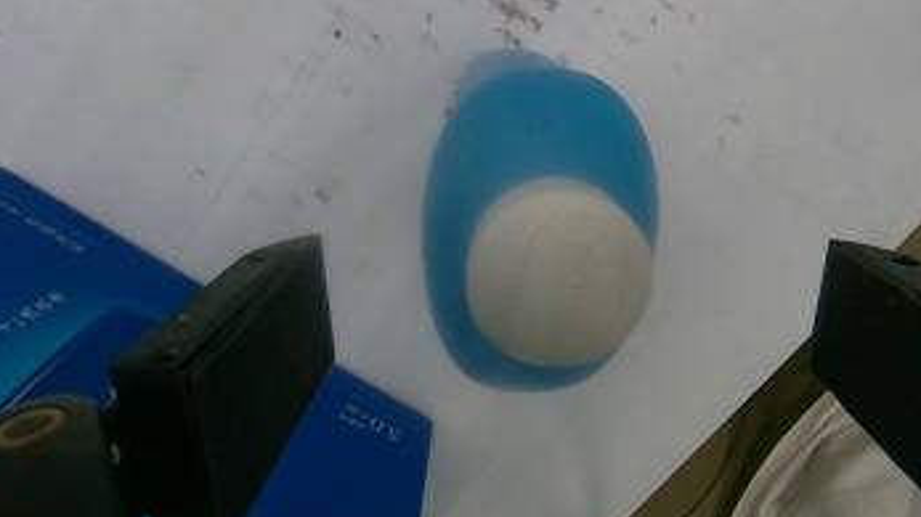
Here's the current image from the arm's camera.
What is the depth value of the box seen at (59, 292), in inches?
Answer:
9.0
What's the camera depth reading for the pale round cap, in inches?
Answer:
3.6
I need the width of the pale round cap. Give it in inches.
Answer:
1.2
